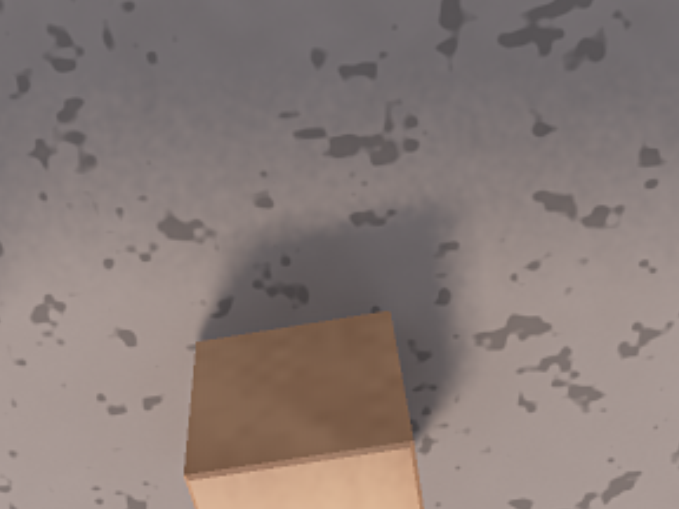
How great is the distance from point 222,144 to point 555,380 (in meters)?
0.050

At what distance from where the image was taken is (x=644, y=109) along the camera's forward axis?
10.3 cm

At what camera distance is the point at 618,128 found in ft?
0.340

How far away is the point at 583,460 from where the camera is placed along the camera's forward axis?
0.421 ft

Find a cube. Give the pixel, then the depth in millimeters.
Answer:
(307, 467), 95 millimeters

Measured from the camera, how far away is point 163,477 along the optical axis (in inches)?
4.95

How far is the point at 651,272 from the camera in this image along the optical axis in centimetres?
11.3

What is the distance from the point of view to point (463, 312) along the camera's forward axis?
0.376ft

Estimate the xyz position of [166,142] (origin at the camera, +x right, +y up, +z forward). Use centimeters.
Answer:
(-1.8, 1.1, 10.1)

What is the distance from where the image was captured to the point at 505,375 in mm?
120

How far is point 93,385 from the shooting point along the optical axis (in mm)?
117

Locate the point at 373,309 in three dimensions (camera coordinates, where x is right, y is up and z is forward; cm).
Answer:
(0.4, -0.6, 11.4)
